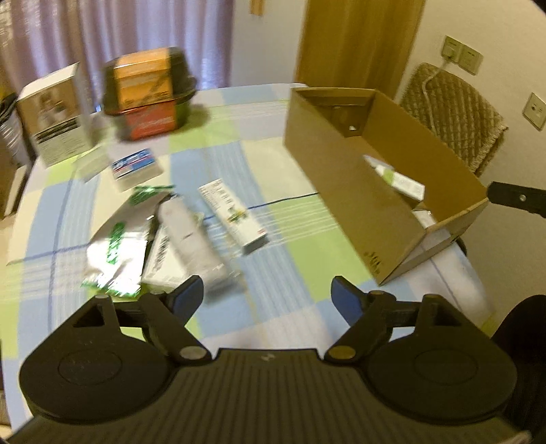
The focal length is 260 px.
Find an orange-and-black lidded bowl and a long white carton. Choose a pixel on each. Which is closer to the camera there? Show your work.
Orange-and-black lidded bowl: at (147, 92), depth ≈ 39.4 cm
Long white carton: at (235, 215), depth ≈ 34.9 cm
Comparison: 34.9 < 39.4
Answer: long white carton
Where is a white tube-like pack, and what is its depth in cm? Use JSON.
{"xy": [191, 236], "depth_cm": 29.6}
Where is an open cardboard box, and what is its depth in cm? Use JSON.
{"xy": [355, 191], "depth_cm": 32.4}
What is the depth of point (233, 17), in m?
1.051
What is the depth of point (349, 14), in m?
0.574
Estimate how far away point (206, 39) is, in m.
1.158
